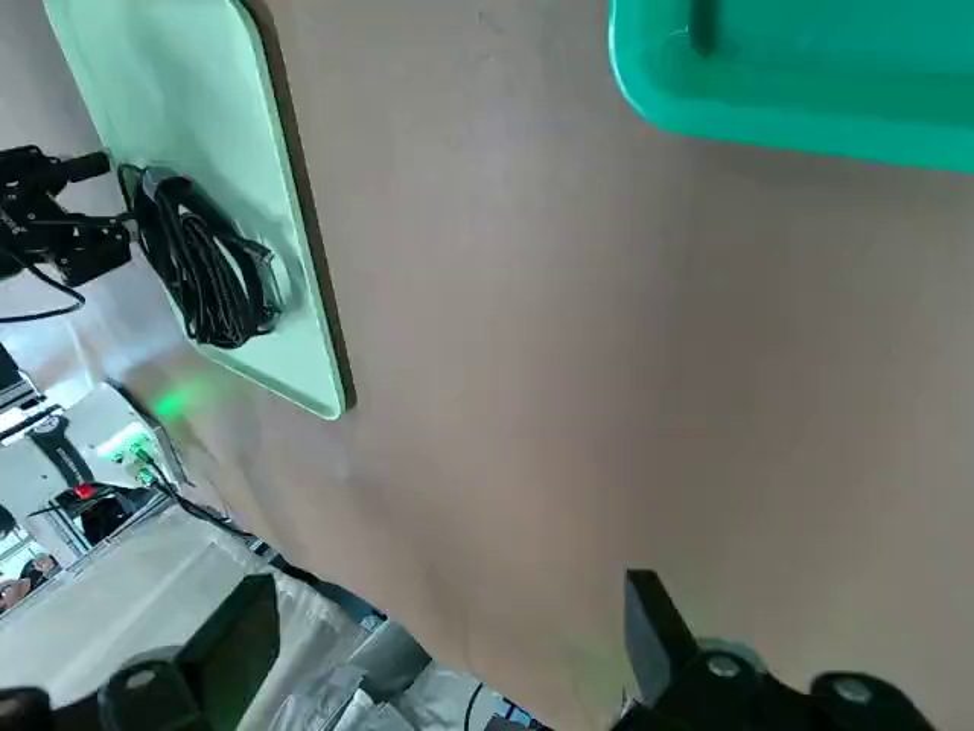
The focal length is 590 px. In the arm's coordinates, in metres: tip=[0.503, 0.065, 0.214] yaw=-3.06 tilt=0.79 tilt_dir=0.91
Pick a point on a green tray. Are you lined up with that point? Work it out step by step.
Green tray: at (868, 79)
Where the gripper would land, going straight down: (711, 257)
Offset right in the image ≈ 0.041 m
Offset up in the image ≈ 0.088 m
Image right, in the arm's axes = (cos(yaw), sin(yaw)) = (cos(-3.06), sin(-3.06)) = (-0.997, -0.082)
Image up, in the arm's axes = (-sin(yaw), cos(yaw)) = (0.082, -0.997)
Move = offset right · image right + offset up · image up = 0.041 · (-0.997, -0.082) + 0.088 · (0.082, -0.997) = (-0.034, -0.091) m
New position = tip + move = (0.503, 0.065) + (-0.034, -0.091) = (0.469, -0.026) m
Distance to move = √((-0.034)² + (-0.091)²) = 0.097 m
Lined up (within 0.02 m)? 0.097 ≥ 0.02, so no
